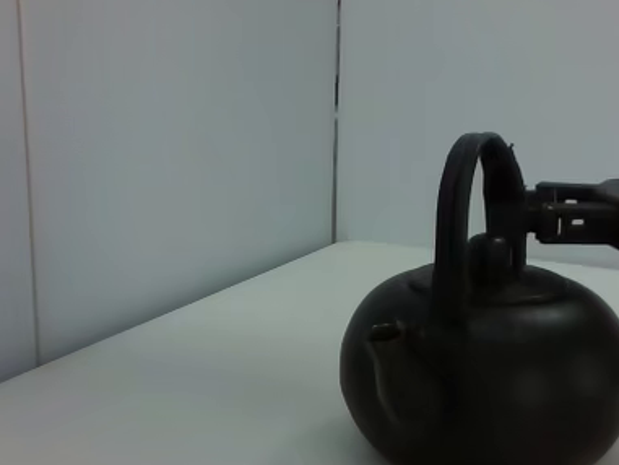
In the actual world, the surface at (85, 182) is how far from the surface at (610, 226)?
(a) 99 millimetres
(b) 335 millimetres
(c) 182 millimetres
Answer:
b
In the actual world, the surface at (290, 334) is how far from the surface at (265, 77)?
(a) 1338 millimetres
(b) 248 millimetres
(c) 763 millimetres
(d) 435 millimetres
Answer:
b
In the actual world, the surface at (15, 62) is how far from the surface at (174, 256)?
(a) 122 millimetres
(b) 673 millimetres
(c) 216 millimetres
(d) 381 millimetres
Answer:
c
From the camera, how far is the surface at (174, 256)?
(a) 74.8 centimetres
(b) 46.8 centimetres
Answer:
a
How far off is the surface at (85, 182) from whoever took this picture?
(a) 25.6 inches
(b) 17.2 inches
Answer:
a
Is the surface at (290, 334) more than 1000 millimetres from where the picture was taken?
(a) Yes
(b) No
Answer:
b
